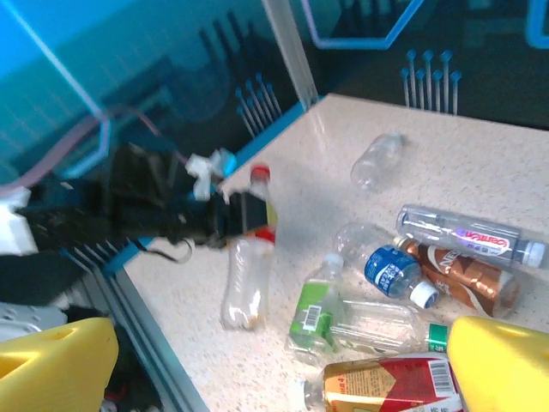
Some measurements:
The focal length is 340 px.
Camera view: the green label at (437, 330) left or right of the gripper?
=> right
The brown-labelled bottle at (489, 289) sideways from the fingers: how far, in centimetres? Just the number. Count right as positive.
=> 23.9
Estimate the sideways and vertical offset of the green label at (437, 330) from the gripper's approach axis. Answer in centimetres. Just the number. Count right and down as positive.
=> 18.2, 21.9
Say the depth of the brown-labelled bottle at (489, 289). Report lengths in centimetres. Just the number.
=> 37.5
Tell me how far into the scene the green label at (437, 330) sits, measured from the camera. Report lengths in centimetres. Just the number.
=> 37.9
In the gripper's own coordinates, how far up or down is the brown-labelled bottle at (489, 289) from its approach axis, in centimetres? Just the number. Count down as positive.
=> 17.5
